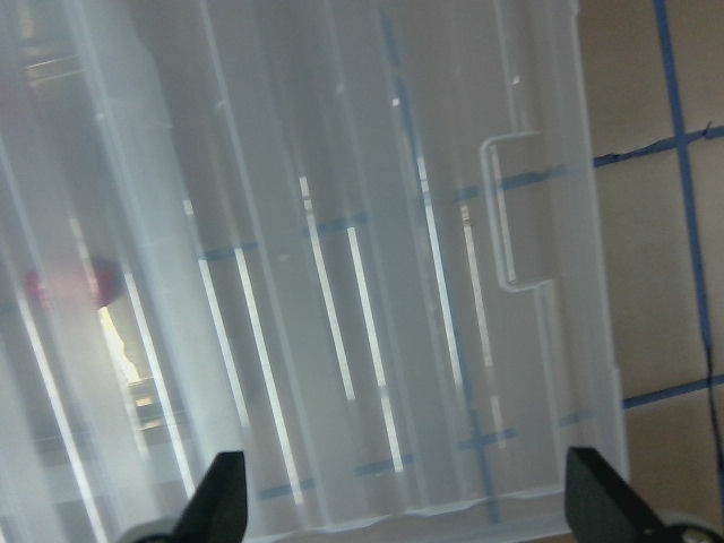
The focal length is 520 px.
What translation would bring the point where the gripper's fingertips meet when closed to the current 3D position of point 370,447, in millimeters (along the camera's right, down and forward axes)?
(-9, 112, 340)

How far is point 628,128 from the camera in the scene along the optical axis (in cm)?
46.1

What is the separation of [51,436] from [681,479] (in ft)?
2.004

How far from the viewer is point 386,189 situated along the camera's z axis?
45.8 centimetres

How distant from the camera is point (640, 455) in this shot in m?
0.520

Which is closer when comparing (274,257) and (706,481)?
(274,257)

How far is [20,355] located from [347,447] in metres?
0.304

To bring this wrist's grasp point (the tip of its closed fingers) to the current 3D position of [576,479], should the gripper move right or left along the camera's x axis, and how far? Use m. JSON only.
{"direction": "right", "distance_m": 0.044}

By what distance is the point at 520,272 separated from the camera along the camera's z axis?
478mm

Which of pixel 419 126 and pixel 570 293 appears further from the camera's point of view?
pixel 570 293

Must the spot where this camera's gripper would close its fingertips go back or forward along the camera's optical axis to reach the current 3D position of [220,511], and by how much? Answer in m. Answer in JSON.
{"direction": "back", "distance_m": 0.040}

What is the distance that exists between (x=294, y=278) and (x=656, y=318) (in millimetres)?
342

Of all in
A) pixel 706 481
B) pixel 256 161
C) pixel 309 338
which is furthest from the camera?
pixel 706 481

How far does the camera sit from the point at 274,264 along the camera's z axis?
0.463m

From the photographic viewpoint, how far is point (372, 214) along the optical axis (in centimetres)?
46.1

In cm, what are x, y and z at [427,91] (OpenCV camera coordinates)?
(4.9, -15.1, 44.5)

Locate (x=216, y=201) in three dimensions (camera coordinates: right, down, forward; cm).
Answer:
(-13.1, -5.7, 44.9)

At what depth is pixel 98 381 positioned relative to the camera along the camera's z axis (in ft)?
1.529

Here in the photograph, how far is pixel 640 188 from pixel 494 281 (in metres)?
0.155

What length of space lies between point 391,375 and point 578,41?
0.336 meters

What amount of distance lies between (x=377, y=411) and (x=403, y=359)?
0.056 m

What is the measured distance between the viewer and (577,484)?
138 millimetres

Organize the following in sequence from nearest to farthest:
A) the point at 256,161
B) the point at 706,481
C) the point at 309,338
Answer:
the point at 256,161, the point at 309,338, the point at 706,481

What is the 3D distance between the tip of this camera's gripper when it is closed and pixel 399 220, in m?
0.321

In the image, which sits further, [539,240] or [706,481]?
[706,481]

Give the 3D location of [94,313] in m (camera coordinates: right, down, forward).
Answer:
(-0.239, 0.040, 0.455)

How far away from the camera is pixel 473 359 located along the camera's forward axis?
49.0 centimetres
